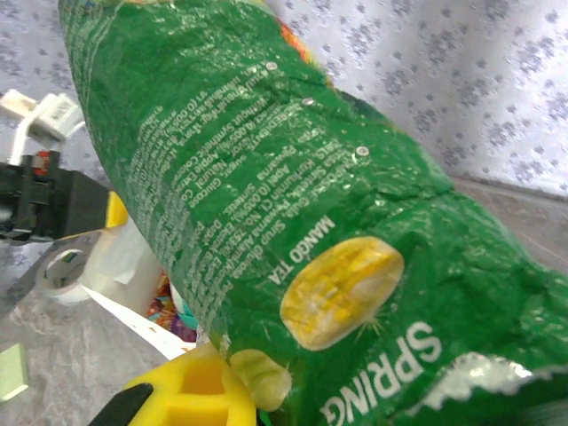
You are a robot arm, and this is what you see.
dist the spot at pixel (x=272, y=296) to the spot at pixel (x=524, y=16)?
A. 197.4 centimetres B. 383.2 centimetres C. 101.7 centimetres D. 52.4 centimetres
D
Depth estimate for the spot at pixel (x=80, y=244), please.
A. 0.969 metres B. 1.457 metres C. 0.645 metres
C
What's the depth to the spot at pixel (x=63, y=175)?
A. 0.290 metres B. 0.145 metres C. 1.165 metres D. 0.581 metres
A
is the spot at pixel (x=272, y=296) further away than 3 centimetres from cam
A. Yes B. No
A
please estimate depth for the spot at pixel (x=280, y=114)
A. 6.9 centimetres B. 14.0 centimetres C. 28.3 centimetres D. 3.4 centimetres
A
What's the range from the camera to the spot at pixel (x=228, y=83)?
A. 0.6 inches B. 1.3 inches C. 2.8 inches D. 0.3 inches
C
